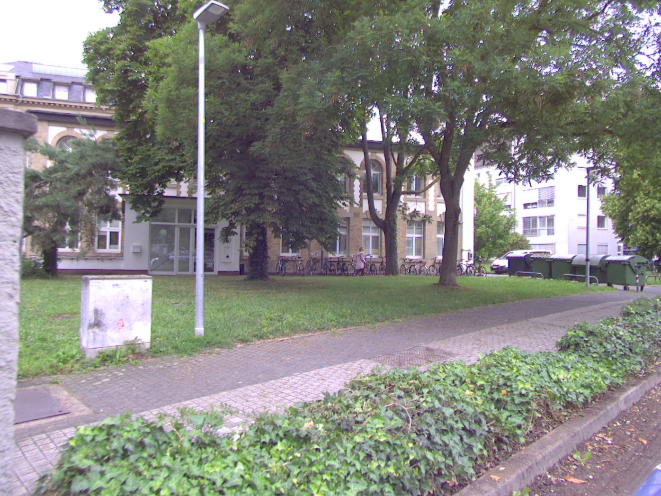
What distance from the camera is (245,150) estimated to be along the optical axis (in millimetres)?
12044

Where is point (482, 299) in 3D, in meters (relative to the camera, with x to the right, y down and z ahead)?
(3.88, 1.27, 12.45)

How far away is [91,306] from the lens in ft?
17.9

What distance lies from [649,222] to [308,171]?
33.2m

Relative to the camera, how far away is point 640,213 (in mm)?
35969

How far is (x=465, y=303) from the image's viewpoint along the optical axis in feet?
38.3

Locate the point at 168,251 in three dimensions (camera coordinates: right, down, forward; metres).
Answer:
(-8.61, 0.17, 24.35)

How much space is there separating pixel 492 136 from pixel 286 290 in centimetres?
691

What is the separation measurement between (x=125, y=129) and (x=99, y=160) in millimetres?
1896

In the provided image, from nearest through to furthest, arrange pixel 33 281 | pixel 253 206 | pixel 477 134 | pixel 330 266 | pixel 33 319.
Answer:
1. pixel 33 319
2. pixel 477 134
3. pixel 253 206
4. pixel 33 281
5. pixel 330 266

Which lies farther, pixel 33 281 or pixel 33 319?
pixel 33 281

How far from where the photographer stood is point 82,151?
54.8ft

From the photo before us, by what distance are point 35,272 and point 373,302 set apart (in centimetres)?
1408

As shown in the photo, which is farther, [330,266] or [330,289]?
[330,266]

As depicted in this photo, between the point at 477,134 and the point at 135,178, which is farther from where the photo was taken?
the point at 135,178

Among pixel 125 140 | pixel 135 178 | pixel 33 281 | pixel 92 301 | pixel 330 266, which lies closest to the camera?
pixel 92 301

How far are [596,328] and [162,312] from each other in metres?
7.74

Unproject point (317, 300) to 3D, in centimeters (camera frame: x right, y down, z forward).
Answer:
(-31, 118, 1106)

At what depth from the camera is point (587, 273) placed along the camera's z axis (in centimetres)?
2250

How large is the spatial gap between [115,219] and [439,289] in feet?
45.3

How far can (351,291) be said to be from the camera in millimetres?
13819

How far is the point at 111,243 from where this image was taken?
23705mm

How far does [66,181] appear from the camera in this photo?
16.9 m
